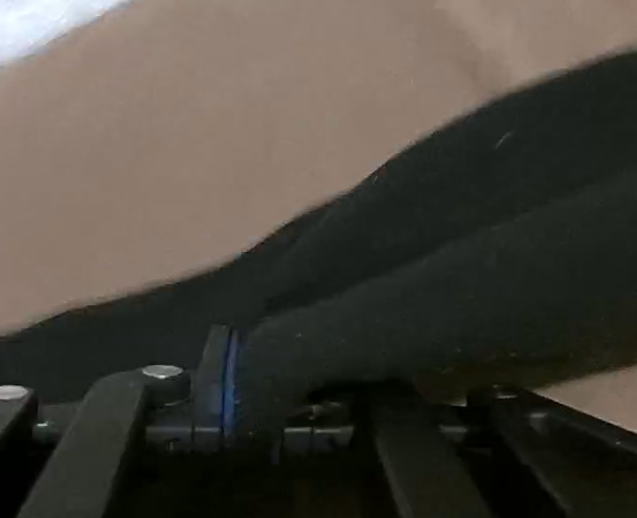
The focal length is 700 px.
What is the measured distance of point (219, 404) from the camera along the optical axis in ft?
0.323

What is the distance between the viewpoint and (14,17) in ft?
1.706

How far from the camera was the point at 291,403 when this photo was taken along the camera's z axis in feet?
0.326

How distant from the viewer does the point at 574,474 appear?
73 millimetres

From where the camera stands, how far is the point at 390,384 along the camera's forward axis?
10.2 cm

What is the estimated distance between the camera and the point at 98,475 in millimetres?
71

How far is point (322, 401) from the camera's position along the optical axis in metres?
0.101

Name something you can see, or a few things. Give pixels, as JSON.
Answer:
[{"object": "brown sheet", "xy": [122, 141]}]
